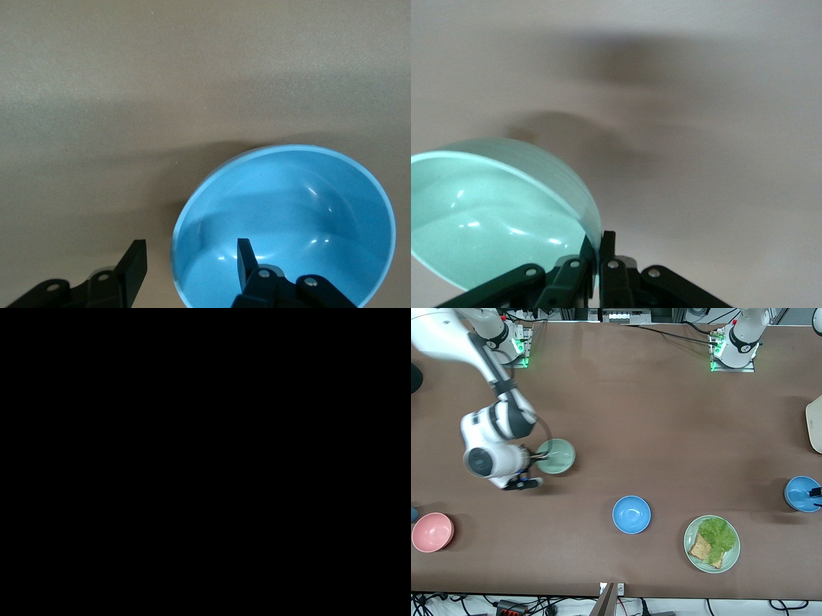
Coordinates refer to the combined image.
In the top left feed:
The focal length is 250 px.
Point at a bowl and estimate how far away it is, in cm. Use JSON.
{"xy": [302, 212], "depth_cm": 19.0}
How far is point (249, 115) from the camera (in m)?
0.180
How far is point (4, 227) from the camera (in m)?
0.192
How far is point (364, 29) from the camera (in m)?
0.169
